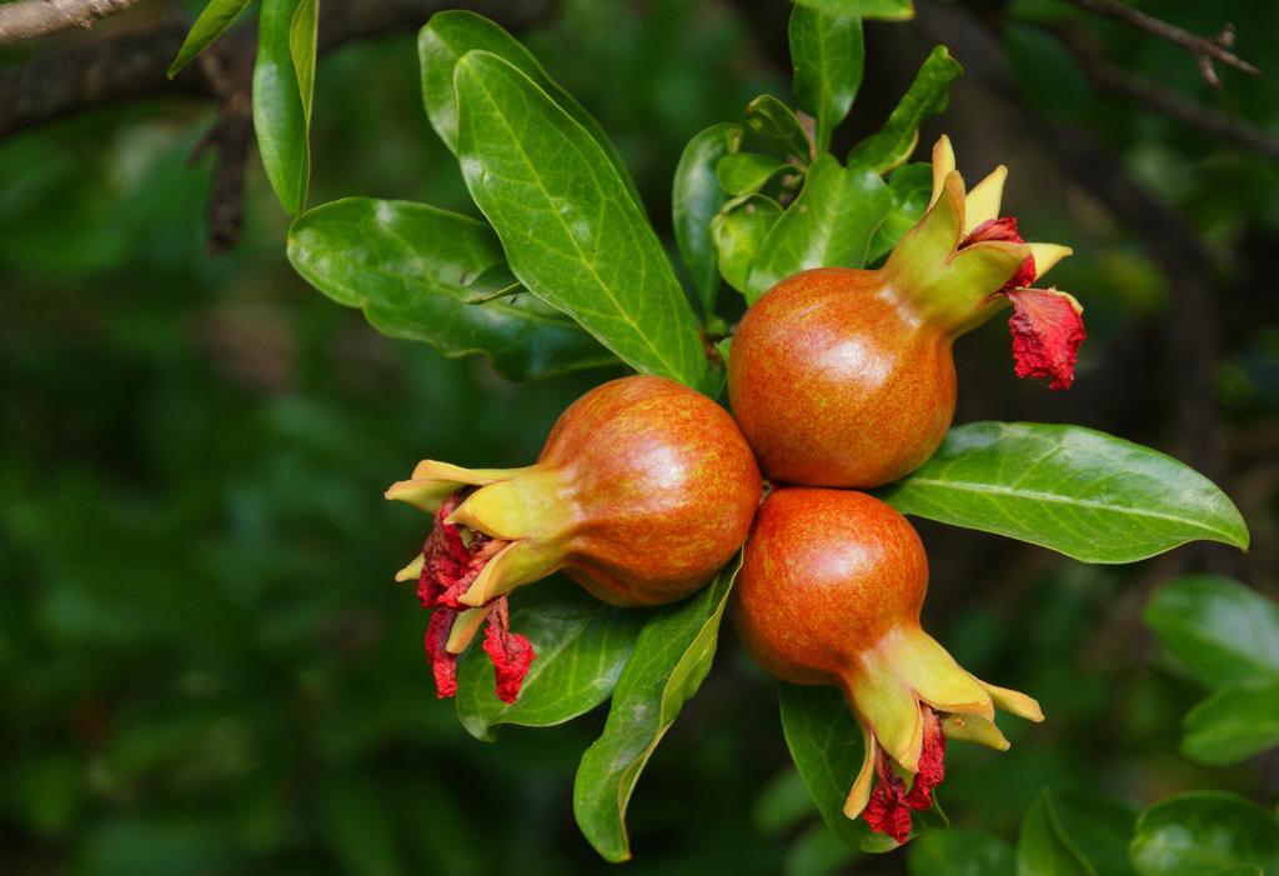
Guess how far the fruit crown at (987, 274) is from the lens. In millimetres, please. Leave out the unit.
308

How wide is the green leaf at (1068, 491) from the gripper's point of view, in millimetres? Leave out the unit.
19

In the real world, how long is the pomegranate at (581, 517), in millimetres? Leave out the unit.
52

